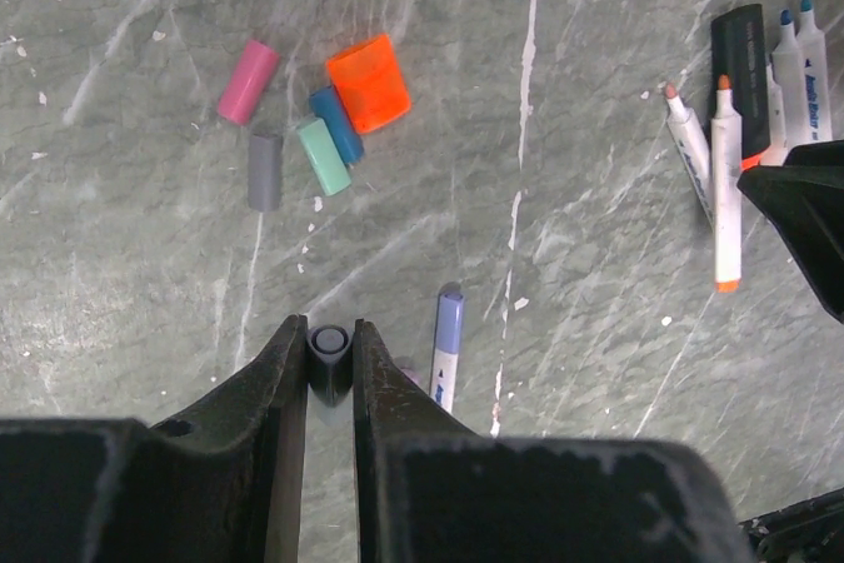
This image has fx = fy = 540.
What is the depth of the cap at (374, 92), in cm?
21.1
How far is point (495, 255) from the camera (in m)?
0.276
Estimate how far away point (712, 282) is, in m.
0.333
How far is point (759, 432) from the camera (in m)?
0.414
